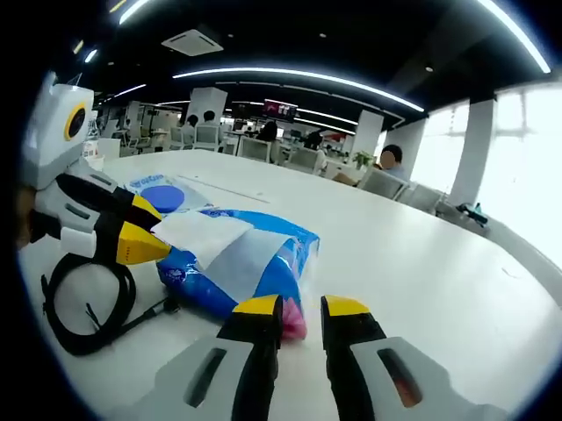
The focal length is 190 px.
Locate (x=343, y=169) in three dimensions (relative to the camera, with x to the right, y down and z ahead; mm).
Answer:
(851, -807, 3278)

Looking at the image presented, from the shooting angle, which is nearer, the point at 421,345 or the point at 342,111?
the point at 421,345

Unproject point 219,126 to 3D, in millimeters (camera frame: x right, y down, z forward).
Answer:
(-1534, -1725, 3169)

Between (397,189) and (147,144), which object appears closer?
(397,189)

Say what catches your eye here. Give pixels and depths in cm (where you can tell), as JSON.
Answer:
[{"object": "coiled black cable", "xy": [86, 307]}, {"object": "blue tissue pack", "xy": [202, 288], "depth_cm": 12.2}, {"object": "blue lid", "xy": [163, 197], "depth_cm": 25.7}]

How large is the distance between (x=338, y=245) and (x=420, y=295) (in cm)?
16.5

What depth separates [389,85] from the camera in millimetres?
3142

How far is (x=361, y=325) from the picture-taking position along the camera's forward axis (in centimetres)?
7.2

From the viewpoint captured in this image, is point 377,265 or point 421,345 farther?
point 377,265

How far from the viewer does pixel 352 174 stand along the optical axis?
10.703ft

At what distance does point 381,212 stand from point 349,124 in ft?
18.475

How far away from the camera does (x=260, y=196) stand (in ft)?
1.463

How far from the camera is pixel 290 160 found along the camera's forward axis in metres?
3.195

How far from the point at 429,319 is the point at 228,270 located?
0.247m

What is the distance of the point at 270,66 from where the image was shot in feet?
11.151

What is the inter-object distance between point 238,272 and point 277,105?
4327 mm

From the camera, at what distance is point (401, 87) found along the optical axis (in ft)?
9.834

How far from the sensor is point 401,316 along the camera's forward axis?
174 millimetres
